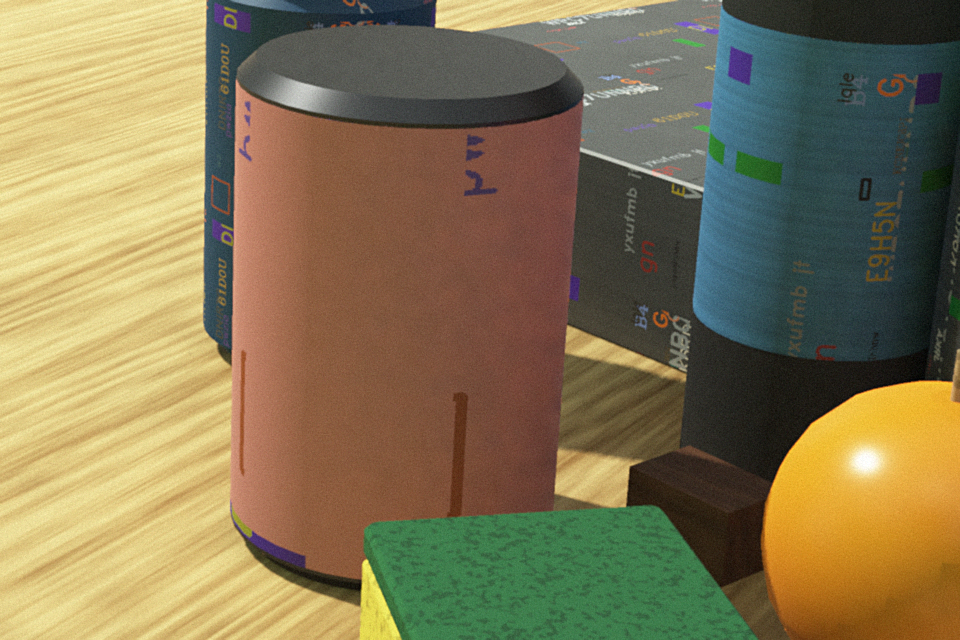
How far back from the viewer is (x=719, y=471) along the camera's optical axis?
479mm

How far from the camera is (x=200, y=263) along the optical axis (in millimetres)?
649

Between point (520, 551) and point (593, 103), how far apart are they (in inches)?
11.12

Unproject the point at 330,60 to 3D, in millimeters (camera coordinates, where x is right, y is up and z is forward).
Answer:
(-31, 55, 441)

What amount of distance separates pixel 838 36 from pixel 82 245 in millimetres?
286

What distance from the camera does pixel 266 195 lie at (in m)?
0.431

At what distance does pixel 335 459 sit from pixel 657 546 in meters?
0.081

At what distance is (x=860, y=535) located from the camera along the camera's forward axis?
390mm

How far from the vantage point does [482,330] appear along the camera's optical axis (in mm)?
433

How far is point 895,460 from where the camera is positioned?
15.45 inches

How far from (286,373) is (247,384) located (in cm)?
1.6

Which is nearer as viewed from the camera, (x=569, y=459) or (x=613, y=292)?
(x=569, y=459)

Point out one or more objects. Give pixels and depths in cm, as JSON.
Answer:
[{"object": "can", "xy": [397, 284], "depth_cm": 42.4}]

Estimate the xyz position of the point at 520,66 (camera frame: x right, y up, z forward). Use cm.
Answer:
(0.9, 5.4, 44.6)

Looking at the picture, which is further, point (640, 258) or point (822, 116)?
point (640, 258)

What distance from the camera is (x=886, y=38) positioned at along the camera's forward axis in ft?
1.515

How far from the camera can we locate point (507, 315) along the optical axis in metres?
0.435

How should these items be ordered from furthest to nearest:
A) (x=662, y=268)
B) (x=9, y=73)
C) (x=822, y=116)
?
(x=9, y=73) → (x=662, y=268) → (x=822, y=116)
